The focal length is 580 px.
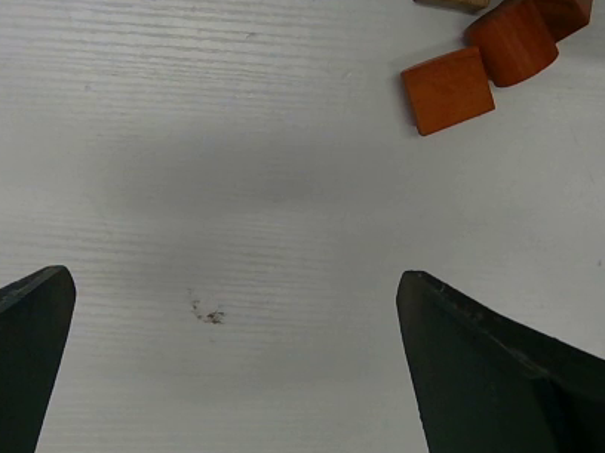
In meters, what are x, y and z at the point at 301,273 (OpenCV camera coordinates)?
(-0.001, 0.022, 0.277)

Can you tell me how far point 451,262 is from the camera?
29.0 cm

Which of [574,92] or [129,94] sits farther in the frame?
[574,92]

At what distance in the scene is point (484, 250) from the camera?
0.957 feet

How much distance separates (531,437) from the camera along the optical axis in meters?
0.082

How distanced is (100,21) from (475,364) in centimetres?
21.0

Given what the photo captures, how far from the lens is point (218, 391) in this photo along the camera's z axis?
0.281 meters

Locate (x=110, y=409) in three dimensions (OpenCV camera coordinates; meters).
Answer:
(-0.092, 0.088, 0.272)

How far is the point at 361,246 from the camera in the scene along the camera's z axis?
0.279 meters

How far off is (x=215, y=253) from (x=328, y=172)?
0.064 m

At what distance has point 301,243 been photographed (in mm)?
274

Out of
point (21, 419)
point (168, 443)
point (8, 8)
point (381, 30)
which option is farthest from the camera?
point (168, 443)

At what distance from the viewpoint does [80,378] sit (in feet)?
0.875

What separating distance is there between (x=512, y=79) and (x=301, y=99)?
9.1cm

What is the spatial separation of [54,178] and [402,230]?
16.2 cm

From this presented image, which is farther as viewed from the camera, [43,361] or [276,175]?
[276,175]

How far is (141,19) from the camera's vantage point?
0.791 ft

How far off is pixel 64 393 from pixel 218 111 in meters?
0.151

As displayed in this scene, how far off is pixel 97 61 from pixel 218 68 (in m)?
0.052

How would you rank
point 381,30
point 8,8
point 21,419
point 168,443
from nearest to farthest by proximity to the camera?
1. point 21,419
2. point 8,8
3. point 381,30
4. point 168,443

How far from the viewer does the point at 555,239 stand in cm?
29.8

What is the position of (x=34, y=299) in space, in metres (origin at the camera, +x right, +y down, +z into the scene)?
(-0.059, 0.016, 0.123)

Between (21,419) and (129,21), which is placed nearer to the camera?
(21,419)
